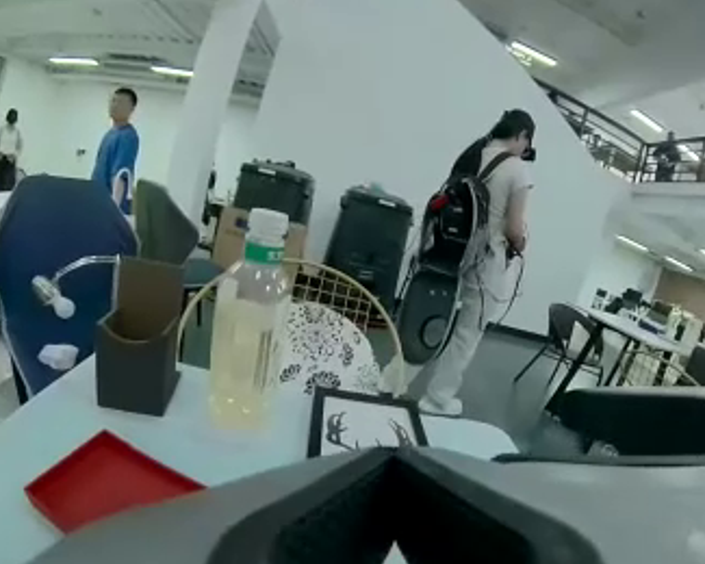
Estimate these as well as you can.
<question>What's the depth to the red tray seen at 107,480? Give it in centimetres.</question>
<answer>23.3</answer>
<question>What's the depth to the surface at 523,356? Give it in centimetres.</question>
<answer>280.0</answer>
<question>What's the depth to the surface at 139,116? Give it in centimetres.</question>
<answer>415.1</answer>
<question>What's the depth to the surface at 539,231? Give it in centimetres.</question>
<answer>308.9</answer>
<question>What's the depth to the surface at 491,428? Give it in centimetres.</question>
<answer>45.3</answer>
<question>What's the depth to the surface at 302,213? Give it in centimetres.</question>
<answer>251.7</answer>
